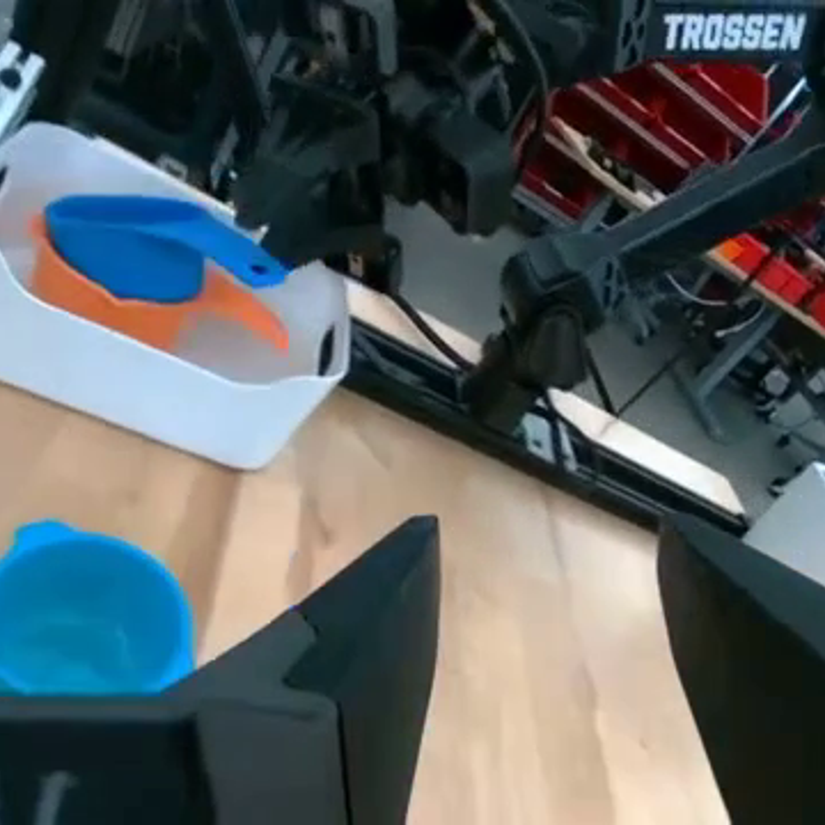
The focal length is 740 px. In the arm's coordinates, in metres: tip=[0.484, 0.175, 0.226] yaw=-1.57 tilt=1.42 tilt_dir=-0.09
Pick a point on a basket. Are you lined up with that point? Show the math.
Basket: pixel (221, 397)
Spot straight below the gripper: below the picture
Offset right in the picture ~ -0.065 m
Offset up in the picture ~ 0.241 m
Picture right, in the arm's axes = (cos(yaw), sin(yaw)) = (cos(-1.57), sin(-1.57)) = (0.001, -1.000)
Picture up, in the arm's axes = (-sin(yaw), cos(yaw)) = (1.000, 0.001)
Move = offset right * picture right + offset up * picture up = -0.065 * (0.001, -1.000) + 0.241 * (1.000, 0.001) = (0.241, 0.065) m
New position = tip + move = (0.484, 0.175) + (0.241, 0.065) = (0.725, 0.240) m
Distance to move = sqrt(0.241**2 + 0.065**2) = 0.250 m
Lined up (within 0.02 m)? 0.250 >= 0.02, so no
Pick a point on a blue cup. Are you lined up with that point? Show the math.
Blue cup: pixel (83, 615)
Spot straight below the gripper: below the picture
Offset right in the picture ~ -0.069 m
Offset up in the picture ~ 0.120 m
Picture right, in the arm's axes = (cos(yaw), sin(yaw)) = (cos(-1.57), sin(-1.57)) = (0.001, -1.000)
Picture up, in the arm's axes = (-sin(yaw), cos(yaw)) = (1.000, 0.001)
Move = offset right * picture right + offset up * picture up = -0.069 * (0.001, -1.000) + 0.120 * (1.000, 0.001) = (0.120, 0.069) m
New position = tip + move = (0.484, 0.175) + (0.120, 0.069) = (0.604, 0.244) m
Distance to move = sqrt(0.120**2 + 0.069**2) = 0.138 m
Lined up (within 0.02 m)? 0.138 >= 0.02, so no
